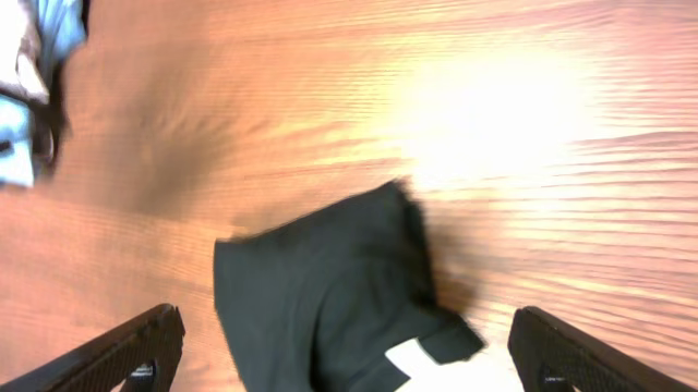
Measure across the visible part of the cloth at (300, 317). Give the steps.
True size ~ 20.7 cm
Edges: (228, 342), (430, 273)
Size in the image = sqrt((430 - 228)**2 + (342 - 273)**2) = 213 px
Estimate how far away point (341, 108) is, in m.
0.346
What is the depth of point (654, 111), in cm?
26.0
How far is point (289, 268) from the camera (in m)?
0.314
